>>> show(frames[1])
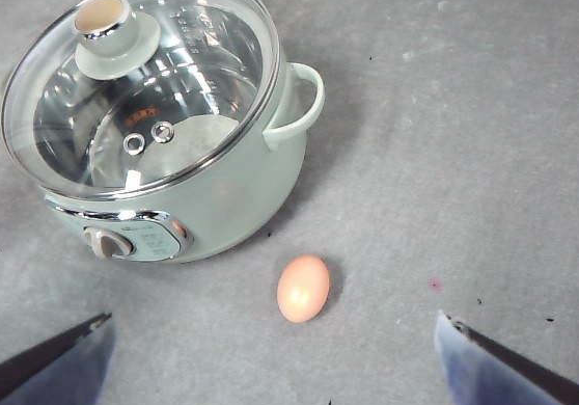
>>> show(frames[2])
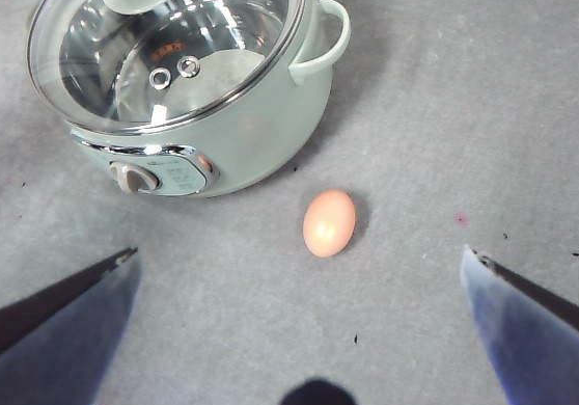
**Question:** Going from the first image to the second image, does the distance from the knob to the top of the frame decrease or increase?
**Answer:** decrease

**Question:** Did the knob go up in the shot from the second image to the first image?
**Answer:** no

